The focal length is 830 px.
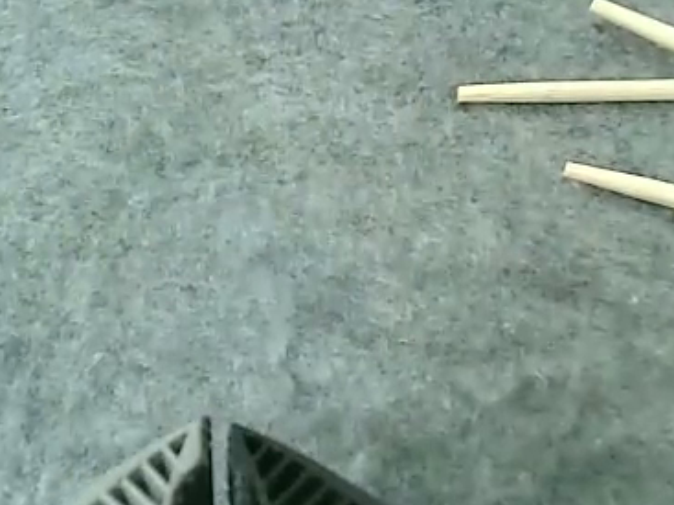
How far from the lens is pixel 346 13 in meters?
0.256

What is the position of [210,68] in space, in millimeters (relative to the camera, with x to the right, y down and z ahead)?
(-36, -53, 240)

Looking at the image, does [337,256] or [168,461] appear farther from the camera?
[337,256]

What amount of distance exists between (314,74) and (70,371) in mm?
110

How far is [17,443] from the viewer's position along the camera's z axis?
6.91 inches

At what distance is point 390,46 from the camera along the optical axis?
0.249 metres

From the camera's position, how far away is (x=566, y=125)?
0.237 m

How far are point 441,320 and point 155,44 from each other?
118 mm

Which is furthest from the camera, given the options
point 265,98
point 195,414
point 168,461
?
point 265,98

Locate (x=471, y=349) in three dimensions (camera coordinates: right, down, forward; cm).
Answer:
(3.1, 2.3, 19.6)

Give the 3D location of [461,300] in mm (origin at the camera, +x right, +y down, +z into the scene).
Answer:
(30, 12, 204)

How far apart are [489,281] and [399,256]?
23 mm

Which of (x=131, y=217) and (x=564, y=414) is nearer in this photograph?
(x=564, y=414)

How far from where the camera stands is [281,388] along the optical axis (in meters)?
0.187

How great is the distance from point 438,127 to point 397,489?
0.339 ft

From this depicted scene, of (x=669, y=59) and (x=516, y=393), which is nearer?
(x=516, y=393)

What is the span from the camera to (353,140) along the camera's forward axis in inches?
9.02

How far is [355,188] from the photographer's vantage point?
22.0 cm

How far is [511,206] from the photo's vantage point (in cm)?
22.0

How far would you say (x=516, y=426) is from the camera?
186 millimetres

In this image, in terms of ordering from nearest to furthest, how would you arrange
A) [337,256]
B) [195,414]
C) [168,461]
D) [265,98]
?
[168,461], [195,414], [337,256], [265,98]

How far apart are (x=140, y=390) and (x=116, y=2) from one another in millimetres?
128

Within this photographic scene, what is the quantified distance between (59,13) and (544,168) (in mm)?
148
